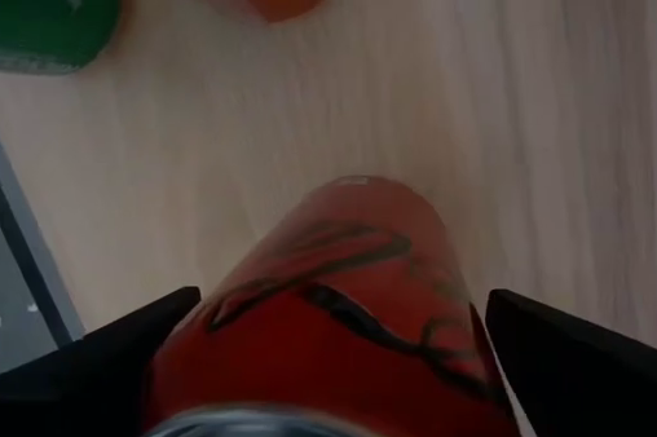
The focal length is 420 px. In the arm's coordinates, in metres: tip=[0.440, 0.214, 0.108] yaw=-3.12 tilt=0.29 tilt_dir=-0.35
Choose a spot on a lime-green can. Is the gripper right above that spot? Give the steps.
Lime-green can: at (22, 36)
Spot straight below the gripper: (377, 252)
Gap right in the image ≈ -0.102 m
Gap up in the image ≈ 0.074 m
Image right, in the arm's axes = (cos(yaw), sin(yaw)) = (cos(-3.12), sin(-3.12)) = (-1.000, -0.022)
Image up, in the arm's axes = (-sin(yaw), cos(yaw)) = (0.022, -1.000)
Move = gap right · image right + gap up · image up = -0.102 · (-1.000, -0.022) + 0.074 · (0.022, -1.000) = (0.104, -0.072) m
Goal = tip + move = (0.440, 0.214) + (0.104, -0.072) = (0.544, 0.142) m
Distance to move = √(0.104² + (-0.072)²) = 0.126 m
Lined up (within 0.02 m)? 0.126 ≥ 0.02, so no
